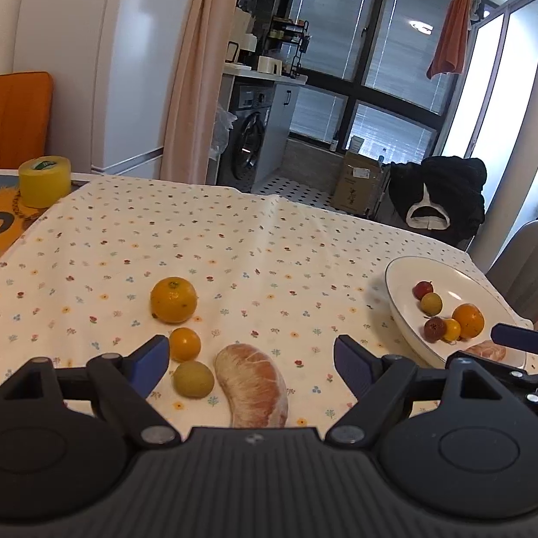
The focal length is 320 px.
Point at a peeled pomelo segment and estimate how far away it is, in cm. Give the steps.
Location: (252, 384)
Opposite edges: (225, 395), (282, 377)
Apparent span = √((282 − 225)² + (395 − 377)²) = 60 px
True span ≈ 4.2 cm
Distance from the camera = focal length × true span / apparent span = 320 × 4.2 / 60 = 22.4 cm
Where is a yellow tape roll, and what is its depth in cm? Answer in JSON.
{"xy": [44, 182], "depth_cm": 35.7}
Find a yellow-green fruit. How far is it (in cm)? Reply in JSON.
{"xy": [194, 378], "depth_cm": 20.3}
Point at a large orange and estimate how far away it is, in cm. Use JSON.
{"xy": [173, 300], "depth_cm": 25.1}
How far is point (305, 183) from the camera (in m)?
2.82
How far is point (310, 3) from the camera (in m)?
2.16
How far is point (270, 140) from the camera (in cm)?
230.0
